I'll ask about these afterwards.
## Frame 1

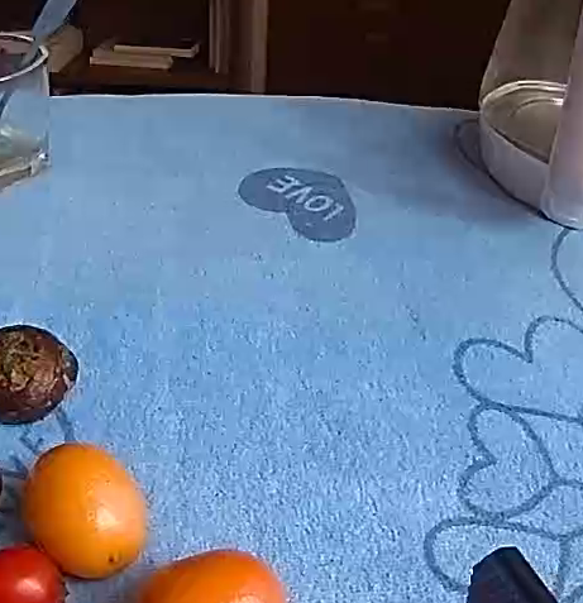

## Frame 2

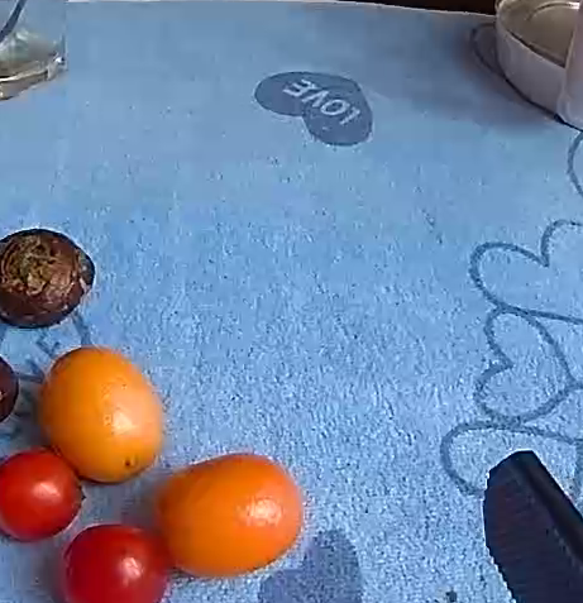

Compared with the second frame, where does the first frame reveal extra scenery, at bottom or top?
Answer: Top
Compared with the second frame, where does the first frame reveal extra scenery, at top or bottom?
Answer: Top
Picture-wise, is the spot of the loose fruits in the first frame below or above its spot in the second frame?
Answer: Below
